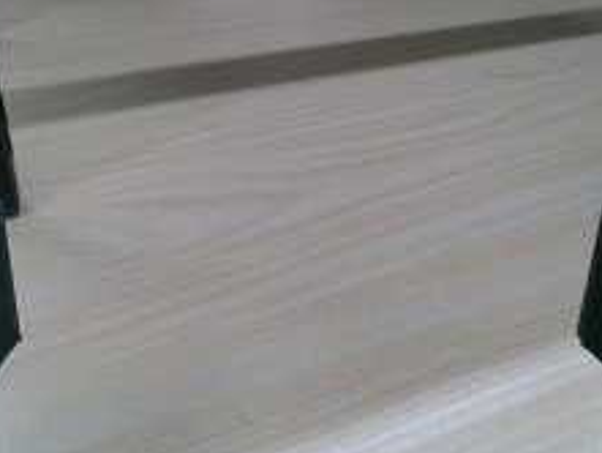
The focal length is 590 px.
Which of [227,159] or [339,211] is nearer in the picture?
[339,211]

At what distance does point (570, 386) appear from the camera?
167 mm

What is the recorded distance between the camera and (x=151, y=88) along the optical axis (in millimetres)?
293

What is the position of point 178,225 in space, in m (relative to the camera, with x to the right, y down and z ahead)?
(-0.044, -0.001, 0.208)

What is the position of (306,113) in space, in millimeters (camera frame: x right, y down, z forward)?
(2, -54, 282)

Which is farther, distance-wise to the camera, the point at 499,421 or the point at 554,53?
the point at 554,53

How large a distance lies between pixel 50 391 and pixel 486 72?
0.919 feet

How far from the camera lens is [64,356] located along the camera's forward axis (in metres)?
0.159

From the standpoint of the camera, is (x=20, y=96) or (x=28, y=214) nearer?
(x=28, y=214)

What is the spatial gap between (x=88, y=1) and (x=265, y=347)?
0.335 meters

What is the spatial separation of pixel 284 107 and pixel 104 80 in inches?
3.82

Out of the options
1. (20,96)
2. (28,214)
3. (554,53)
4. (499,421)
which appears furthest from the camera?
(554,53)

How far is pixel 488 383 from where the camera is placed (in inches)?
6.49

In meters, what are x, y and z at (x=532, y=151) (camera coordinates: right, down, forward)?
(0.099, -0.033, 0.265)

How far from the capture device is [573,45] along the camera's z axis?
375mm

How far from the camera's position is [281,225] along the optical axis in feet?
0.697

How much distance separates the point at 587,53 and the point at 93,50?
0.293 m

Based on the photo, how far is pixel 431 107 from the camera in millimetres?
294

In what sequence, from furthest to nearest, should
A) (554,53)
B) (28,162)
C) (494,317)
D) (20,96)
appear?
(554,53) > (20,96) > (28,162) > (494,317)

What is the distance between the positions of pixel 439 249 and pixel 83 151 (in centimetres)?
14.9

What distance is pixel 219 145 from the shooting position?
0.253 meters

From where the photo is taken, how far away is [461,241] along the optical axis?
0.697ft

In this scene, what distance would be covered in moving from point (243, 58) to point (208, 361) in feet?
0.704
